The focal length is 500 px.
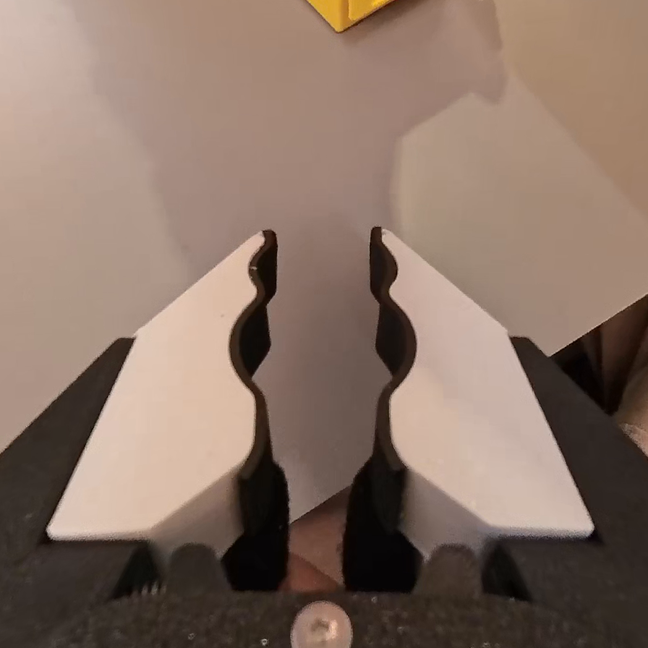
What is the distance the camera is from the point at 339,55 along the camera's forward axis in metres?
0.240

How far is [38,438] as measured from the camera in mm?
77

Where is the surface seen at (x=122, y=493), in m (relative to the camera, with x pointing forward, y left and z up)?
(0.069, 0.027, -0.022)

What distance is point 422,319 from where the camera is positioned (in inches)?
3.92

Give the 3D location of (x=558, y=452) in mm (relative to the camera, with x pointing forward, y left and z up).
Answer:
(75, -35, -18)

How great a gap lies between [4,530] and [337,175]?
0.190m

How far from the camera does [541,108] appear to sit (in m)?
0.230

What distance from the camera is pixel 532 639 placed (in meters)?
0.052

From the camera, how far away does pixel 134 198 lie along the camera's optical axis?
22.2 cm

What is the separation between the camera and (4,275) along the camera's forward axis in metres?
0.214

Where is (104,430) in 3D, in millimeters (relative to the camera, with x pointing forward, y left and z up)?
(78, 33, -16)

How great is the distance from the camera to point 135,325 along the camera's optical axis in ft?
0.681

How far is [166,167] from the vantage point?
0.226m
